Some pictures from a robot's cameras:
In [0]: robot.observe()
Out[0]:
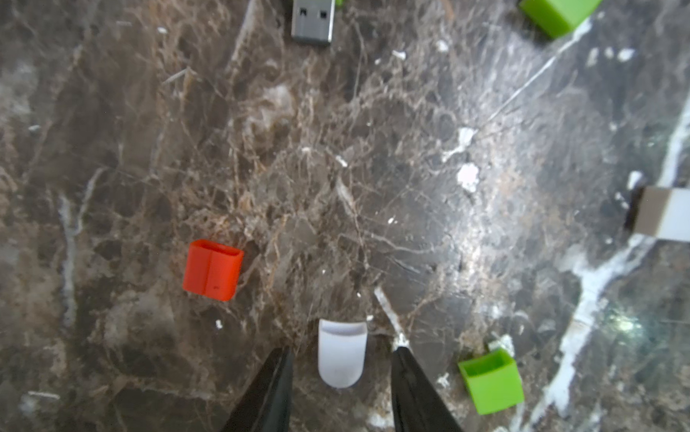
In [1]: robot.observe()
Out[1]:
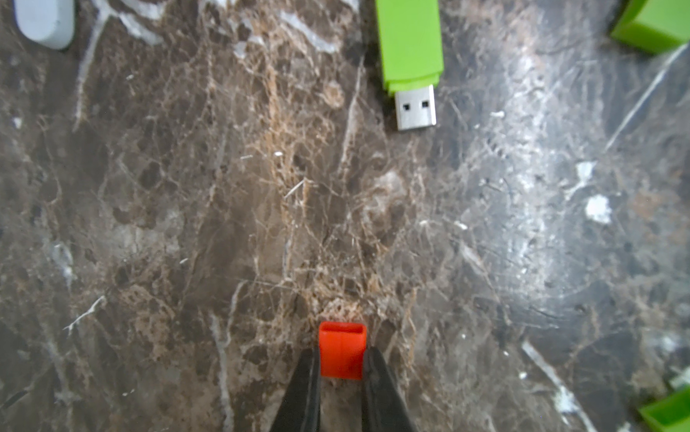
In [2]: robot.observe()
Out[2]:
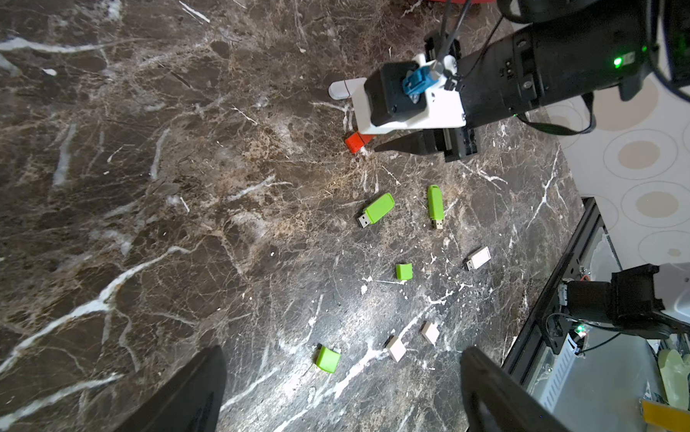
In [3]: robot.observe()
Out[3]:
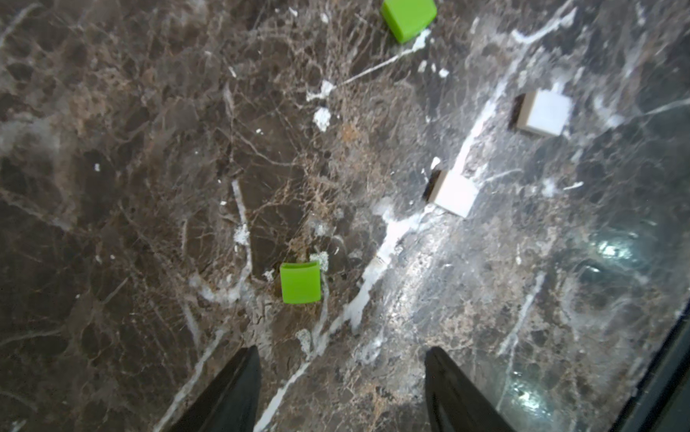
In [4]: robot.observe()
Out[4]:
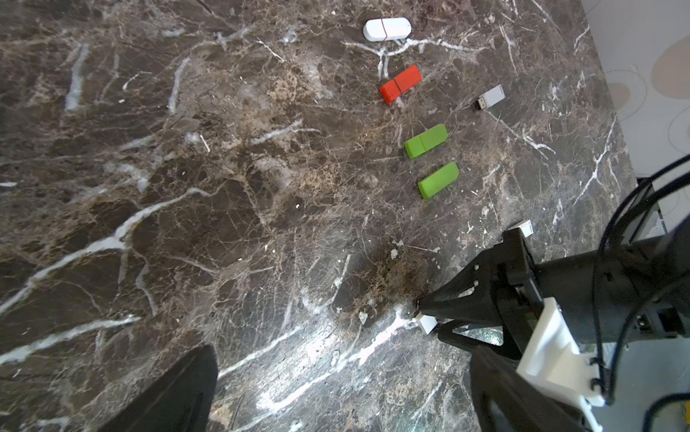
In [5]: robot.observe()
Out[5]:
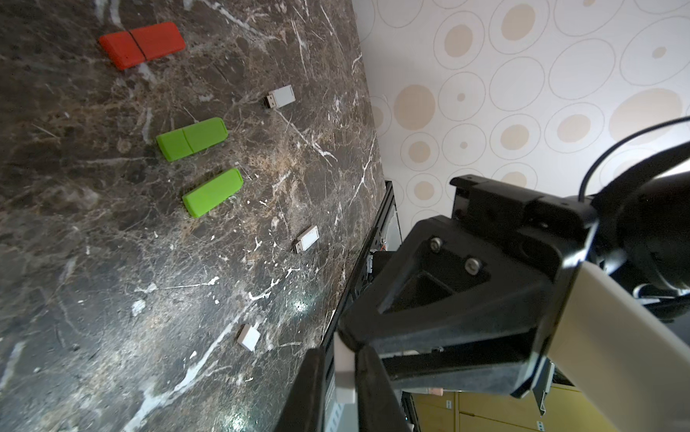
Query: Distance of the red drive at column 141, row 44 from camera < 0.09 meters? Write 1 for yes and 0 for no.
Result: 0
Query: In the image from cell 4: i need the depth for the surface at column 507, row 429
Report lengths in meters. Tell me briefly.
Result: Roughly 0.079 meters.
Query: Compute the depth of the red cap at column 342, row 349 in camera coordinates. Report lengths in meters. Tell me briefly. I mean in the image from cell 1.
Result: Close to 0.091 meters.
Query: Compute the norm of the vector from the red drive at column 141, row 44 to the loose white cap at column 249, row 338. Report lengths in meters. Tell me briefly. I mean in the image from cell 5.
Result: The distance is about 0.229 meters.
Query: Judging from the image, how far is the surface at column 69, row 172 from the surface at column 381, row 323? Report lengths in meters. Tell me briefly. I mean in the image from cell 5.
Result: Looks like 0.179 meters.
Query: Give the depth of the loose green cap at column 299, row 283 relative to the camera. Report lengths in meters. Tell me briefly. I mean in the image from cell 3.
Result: It's 0.120 meters away.
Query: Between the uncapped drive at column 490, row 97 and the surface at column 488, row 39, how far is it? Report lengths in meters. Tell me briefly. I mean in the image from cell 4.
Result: roughly 0.086 meters
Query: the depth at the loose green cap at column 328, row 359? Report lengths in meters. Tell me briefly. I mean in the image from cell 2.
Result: 0.239 meters, roughly.
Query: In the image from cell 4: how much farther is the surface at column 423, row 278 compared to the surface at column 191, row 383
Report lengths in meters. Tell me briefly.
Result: 0.189 meters farther.
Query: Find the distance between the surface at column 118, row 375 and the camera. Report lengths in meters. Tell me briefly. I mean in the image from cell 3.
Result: Close to 0.127 meters.
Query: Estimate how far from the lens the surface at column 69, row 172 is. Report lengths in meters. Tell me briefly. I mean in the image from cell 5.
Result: I'd say 0.138 meters.
